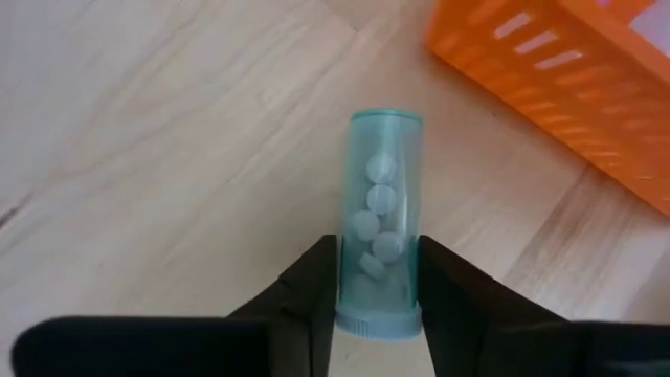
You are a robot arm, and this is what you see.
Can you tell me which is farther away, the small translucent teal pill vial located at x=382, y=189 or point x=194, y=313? point x=194, y=313
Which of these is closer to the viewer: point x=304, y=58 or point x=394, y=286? point x=394, y=286
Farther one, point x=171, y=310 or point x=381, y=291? point x=171, y=310
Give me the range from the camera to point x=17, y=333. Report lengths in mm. 108 mm
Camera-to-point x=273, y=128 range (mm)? 125 mm
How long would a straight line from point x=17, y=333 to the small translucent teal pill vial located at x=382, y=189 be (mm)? 126 mm
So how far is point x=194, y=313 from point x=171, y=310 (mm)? 8 mm
